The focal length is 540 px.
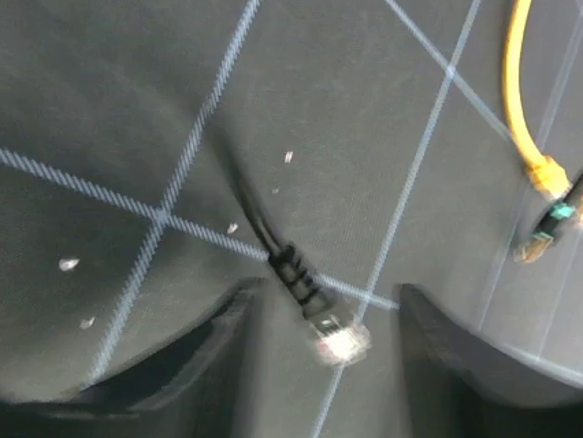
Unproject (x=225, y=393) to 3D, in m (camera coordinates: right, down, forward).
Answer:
(-0.012, 0.033, 0.102)

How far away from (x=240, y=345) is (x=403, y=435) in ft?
0.601

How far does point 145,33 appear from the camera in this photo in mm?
144

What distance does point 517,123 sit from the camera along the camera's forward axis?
10.88 inches

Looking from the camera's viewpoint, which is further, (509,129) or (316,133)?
(509,129)

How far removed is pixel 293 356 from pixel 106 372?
2.84 inches

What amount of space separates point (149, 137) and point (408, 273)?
13.8 centimetres

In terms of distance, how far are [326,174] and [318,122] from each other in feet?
0.063

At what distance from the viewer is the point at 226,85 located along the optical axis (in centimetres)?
16.3

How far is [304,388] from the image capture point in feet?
0.689

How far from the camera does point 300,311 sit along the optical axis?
0.656 ft

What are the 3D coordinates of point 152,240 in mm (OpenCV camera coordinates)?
(-39, 6, 156)

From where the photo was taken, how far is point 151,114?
14.9 cm

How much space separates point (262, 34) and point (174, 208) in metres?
0.060

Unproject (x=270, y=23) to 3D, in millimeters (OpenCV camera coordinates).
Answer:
(-6, -60, 169)

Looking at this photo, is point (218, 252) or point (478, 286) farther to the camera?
point (478, 286)

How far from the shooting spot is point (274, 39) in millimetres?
171

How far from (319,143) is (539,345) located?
27.1cm

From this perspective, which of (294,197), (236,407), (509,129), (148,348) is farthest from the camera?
(509,129)

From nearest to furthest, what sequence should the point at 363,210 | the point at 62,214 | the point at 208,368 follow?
1. the point at 208,368
2. the point at 62,214
3. the point at 363,210

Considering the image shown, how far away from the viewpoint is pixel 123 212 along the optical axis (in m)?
0.149

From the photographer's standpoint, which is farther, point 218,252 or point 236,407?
point 218,252

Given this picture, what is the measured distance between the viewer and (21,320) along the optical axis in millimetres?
137
